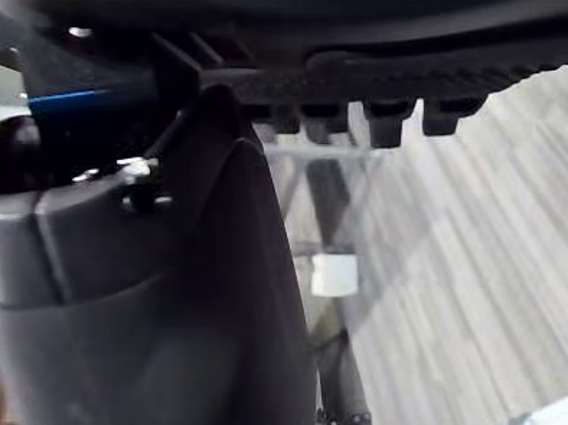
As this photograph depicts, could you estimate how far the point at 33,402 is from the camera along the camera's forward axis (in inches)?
2.68

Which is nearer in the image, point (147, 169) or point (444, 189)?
point (147, 169)

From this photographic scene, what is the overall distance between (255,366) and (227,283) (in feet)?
0.055

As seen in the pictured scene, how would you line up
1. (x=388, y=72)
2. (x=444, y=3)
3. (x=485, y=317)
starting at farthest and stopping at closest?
(x=485, y=317) → (x=388, y=72) → (x=444, y=3)

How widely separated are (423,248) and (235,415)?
119.3 cm

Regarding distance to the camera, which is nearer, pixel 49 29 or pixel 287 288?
pixel 49 29

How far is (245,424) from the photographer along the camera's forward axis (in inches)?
3.00

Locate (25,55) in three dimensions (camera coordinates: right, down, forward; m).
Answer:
(-0.036, -0.022, 0.061)

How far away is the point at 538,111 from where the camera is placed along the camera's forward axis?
2.665 ft

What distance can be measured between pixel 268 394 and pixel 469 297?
3.540ft

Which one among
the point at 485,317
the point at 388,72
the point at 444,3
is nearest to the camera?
the point at 444,3

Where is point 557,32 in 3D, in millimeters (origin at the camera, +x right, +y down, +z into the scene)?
(39, -26, 58)

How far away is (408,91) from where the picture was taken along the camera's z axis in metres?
0.080

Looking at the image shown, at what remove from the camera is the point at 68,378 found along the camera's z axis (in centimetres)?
6.5

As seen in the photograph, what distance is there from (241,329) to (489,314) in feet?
3.460

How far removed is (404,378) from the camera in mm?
1342

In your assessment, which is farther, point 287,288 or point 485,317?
point 485,317

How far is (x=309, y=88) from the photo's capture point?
7.8cm

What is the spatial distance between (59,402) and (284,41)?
0.061 metres

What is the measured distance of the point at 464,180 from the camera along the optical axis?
1016 millimetres

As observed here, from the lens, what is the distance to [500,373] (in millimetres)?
972

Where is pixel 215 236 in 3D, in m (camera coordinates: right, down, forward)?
(-0.010, 0.004, 0.066)
